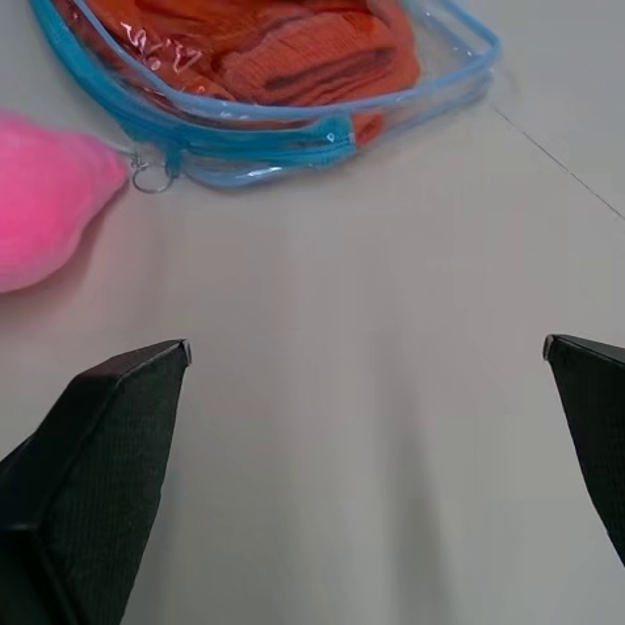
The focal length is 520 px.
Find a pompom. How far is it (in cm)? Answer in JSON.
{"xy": [9, 193], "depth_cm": 16.2}
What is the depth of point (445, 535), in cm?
16.9
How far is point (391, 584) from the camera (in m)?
0.161
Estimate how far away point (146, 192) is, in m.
0.234
